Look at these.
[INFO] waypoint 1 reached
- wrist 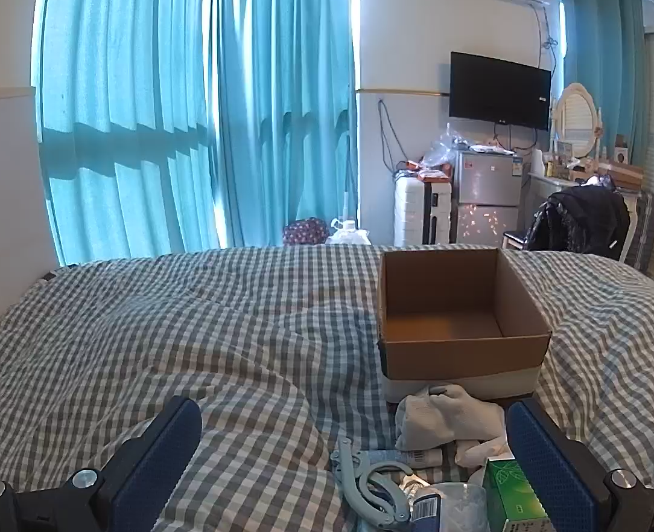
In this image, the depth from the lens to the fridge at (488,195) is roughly 6.5 feet.
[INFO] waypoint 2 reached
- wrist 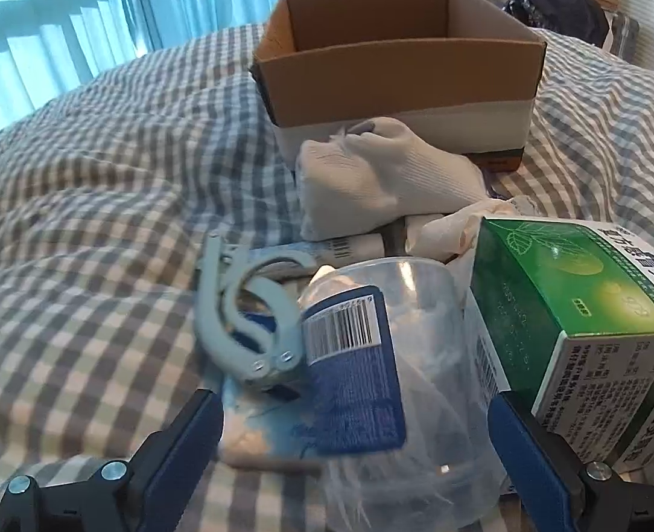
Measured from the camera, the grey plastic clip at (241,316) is 0.6 feet away.
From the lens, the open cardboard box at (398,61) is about 0.6 feet away.
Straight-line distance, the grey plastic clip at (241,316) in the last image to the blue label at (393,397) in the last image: 0.3 feet.
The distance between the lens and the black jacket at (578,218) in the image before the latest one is 4.1 feet.
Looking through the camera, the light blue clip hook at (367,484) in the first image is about 1.0 feet away.
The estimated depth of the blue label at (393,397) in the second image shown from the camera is 0.3 feet.
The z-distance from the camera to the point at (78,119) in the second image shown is 1.2 feet.
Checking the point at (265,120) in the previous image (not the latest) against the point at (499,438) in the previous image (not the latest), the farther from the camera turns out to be the point at (265,120) in the previous image (not the latest).
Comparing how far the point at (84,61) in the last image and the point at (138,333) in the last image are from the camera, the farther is the point at (84,61) in the last image.
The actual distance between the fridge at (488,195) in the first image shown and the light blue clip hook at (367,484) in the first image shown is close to 6.6 feet.
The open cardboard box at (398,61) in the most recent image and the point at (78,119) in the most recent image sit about 1.3 feet from each other.
